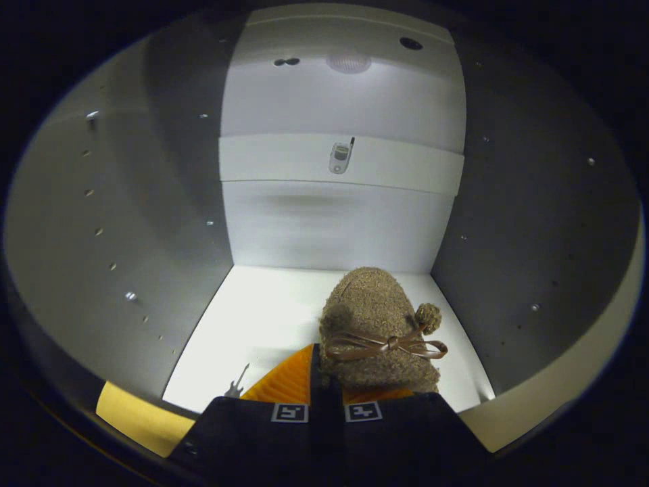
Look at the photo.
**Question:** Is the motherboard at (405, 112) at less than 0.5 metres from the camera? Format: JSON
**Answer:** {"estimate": null}

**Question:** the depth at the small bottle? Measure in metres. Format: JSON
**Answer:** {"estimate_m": null}

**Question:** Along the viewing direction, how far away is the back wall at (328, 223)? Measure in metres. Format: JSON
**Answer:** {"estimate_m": 0.305}

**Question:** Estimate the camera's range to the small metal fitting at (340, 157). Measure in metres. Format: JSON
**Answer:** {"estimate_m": 0.257}

